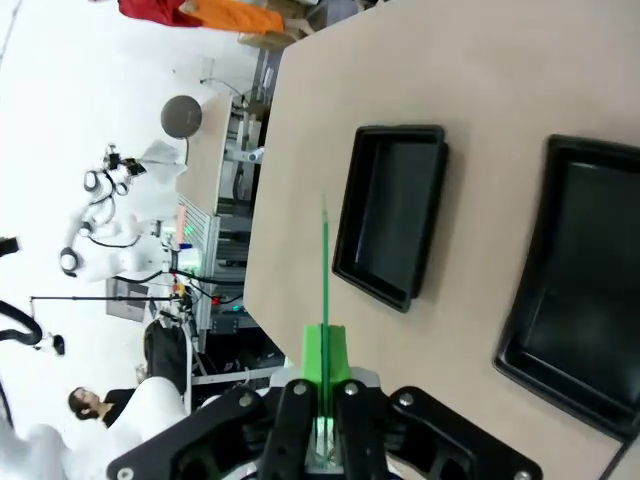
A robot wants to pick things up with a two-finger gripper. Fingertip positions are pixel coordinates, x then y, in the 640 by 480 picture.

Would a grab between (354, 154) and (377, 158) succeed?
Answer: No

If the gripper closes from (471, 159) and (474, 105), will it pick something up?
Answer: No

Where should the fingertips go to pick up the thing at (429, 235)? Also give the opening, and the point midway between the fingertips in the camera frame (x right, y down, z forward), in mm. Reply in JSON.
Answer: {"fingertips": [[403, 158], [409, 113]], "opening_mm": 55, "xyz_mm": [100, -131, 385]}

